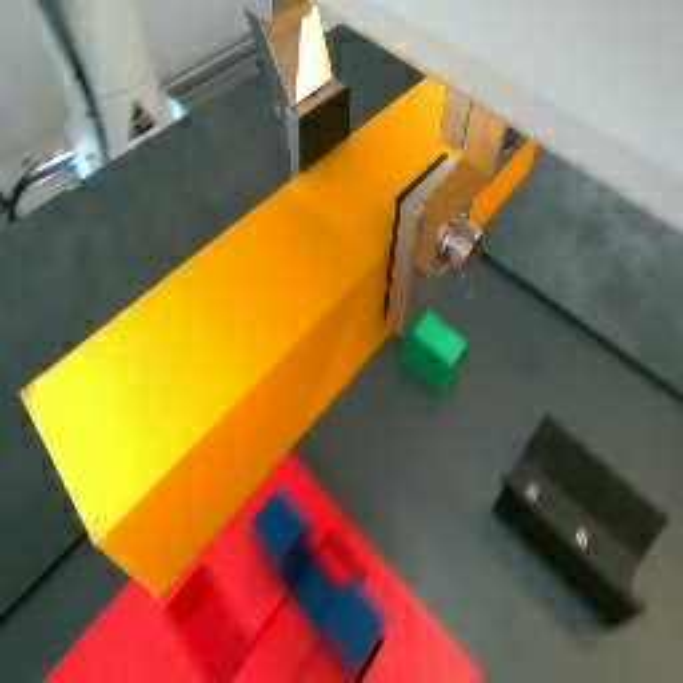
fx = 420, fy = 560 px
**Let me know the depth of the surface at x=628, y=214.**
48.0 centimeters

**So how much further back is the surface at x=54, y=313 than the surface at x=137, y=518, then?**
28.1 centimeters

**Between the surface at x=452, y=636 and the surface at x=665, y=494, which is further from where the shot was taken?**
the surface at x=665, y=494

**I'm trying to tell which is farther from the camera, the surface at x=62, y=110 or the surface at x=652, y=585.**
the surface at x=62, y=110

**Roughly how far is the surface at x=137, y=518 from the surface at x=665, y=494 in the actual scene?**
50.7 centimeters

